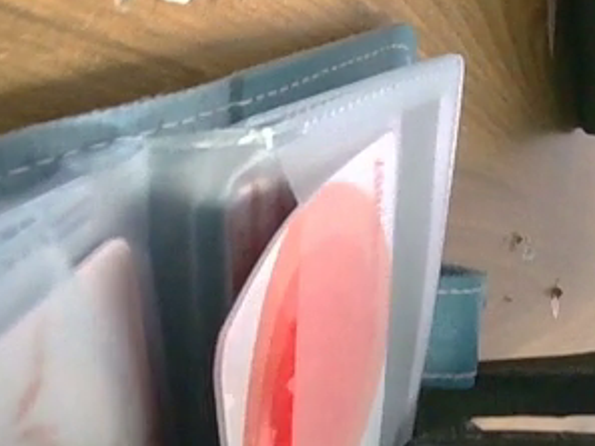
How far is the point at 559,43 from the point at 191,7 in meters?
0.191

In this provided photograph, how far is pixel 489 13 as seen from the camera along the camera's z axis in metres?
0.185

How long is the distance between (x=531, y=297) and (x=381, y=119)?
0.184 metres

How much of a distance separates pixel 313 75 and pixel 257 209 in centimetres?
3.9

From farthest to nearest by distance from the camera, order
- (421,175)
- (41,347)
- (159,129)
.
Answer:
(421,175) → (159,129) → (41,347)

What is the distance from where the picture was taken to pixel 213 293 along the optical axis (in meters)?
0.073

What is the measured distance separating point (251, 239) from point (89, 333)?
20mm

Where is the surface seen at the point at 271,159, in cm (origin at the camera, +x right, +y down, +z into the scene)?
(-0.3, -0.6, 7.8)

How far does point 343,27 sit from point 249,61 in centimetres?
2.7

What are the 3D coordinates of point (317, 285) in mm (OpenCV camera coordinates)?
(2, 7, 88)

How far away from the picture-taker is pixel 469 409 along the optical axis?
0.154 m

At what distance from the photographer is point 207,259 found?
7.2 centimetres

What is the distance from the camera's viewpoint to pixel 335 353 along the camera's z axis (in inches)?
3.80

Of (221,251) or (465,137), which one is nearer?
(221,251)

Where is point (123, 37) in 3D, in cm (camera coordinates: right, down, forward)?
(-1.7, -1.8, 7.8)

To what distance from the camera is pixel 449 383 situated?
150mm

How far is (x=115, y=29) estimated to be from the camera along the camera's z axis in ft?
0.253

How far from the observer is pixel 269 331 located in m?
0.076

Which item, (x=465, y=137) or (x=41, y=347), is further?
(x=465, y=137)

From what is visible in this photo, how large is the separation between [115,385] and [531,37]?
0.606 feet

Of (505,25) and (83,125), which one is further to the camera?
(505,25)

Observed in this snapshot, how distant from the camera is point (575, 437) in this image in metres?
0.129

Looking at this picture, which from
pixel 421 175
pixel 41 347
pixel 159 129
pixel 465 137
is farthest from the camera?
pixel 465 137
